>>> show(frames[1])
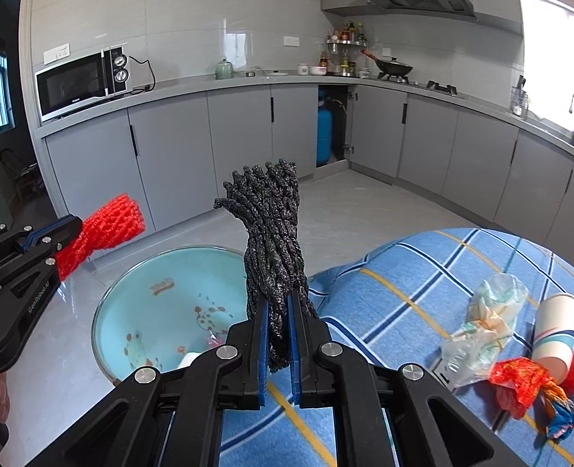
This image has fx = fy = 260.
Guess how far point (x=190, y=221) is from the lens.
140.7 centimetres
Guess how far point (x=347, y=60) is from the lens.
217.1 centimetres
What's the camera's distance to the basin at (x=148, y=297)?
33.6 centimetres
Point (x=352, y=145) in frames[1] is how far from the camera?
207.3 centimetres
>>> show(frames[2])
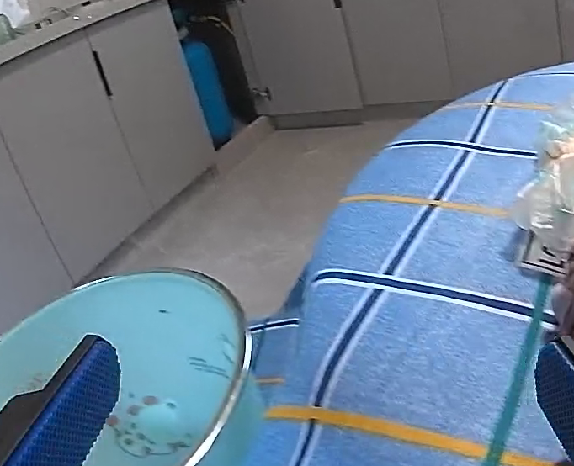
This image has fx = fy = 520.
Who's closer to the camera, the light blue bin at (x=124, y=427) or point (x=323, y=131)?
the light blue bin at (x=124, y=427)
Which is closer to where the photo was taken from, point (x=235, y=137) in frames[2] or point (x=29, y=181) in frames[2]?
point (x=29, y=181) in frames[2]
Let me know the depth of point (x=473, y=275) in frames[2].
24.4 centimetres
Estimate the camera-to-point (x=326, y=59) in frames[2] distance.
203.7 centimetres
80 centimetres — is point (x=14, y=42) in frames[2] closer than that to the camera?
nope
